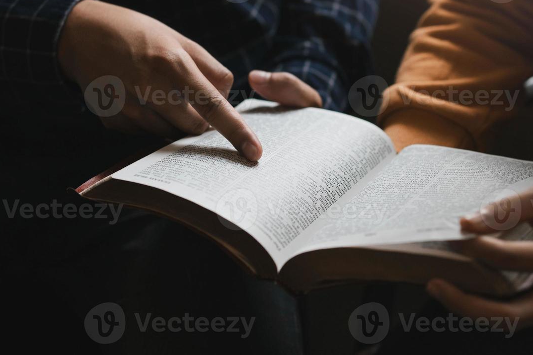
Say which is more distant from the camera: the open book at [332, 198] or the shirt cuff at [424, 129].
The shirt cuff is the farther one.

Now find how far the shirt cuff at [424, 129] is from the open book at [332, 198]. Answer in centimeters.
~13.9 centimeters

